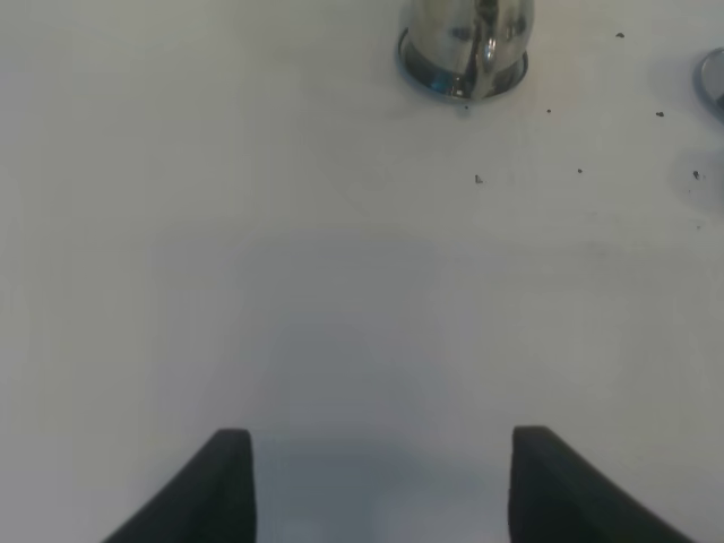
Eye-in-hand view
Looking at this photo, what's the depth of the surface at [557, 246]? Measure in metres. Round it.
Looks like 0.42 m.
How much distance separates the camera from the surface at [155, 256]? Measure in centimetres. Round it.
It's about 39 cm away.
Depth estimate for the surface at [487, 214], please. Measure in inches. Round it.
It's 17 in away.
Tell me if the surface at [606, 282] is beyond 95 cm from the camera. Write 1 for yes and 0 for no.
0
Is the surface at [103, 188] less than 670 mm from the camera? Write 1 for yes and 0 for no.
1
